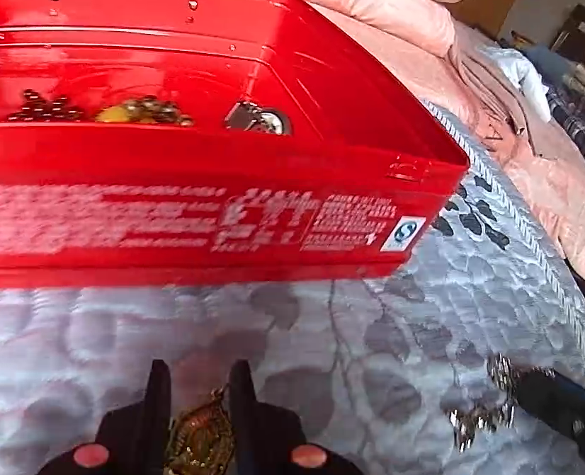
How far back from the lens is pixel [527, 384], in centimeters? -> 16.8 cm from the camera.
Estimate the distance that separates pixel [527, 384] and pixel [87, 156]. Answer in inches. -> roughly 7.6 in
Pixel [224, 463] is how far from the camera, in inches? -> It's roughly 4.4 in from the lens.
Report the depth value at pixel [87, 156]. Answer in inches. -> It's about 4.1 in away.
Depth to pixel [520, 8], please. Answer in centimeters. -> Close to 275.7 cm.
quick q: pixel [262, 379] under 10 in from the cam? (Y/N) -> Y.
